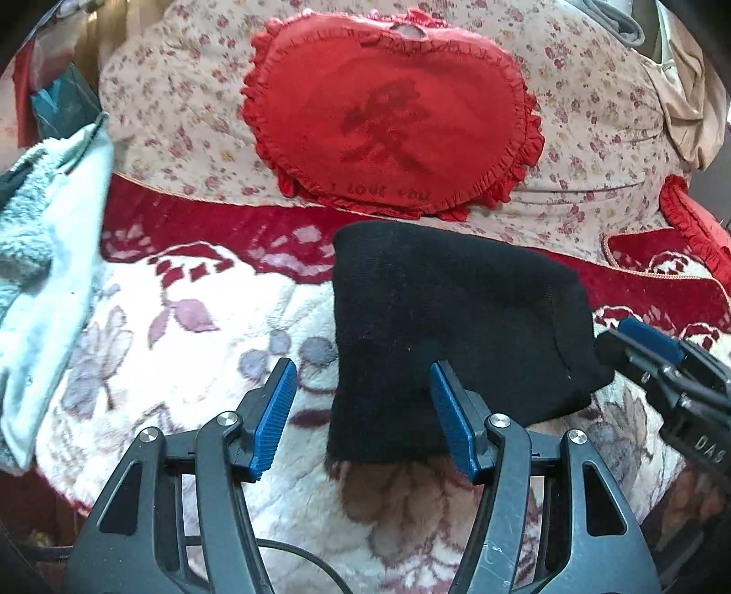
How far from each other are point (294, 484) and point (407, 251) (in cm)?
16.5

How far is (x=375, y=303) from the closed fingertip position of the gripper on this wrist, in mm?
40

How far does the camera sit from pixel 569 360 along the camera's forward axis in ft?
0.546

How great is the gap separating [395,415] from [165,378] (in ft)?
0.585

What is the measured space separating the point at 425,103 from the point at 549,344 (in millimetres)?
291

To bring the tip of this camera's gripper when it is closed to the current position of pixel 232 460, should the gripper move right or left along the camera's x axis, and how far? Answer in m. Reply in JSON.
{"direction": "left", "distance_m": 0.036}

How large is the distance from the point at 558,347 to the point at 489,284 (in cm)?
7.5

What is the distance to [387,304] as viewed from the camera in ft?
0.506

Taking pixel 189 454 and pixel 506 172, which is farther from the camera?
pixel 506 172

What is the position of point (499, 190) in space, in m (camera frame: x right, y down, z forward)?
(0.214, -0.170, 0.380)

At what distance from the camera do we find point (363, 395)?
0.434ft

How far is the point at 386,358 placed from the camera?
14.0cm

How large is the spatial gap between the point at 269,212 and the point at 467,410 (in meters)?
0.310

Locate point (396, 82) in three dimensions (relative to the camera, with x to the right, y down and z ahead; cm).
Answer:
(4.0, -25.3, 25.6)

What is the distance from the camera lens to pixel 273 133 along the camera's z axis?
314 mm

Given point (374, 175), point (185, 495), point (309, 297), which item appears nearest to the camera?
point (185, 495)

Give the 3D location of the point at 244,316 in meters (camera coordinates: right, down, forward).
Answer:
(-0.095, 0.013, 0.213)

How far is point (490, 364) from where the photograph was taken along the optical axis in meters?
0.160

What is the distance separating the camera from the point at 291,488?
14.5 centimetres

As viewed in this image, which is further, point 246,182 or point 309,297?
point 246,182

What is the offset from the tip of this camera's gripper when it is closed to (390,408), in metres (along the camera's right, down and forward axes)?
(0.014, 0.019, 0.002)

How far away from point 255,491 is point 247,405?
106mm

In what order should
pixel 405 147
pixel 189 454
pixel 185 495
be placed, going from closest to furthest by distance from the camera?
pixel 189 454, pixel 185 495, pixel 405 147

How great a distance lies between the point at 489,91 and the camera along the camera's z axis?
25.3cm

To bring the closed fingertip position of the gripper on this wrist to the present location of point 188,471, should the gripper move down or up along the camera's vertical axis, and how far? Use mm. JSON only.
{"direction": "down", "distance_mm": 18}

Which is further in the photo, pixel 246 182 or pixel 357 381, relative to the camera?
pixel 246 182

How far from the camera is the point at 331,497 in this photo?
144 millimetres
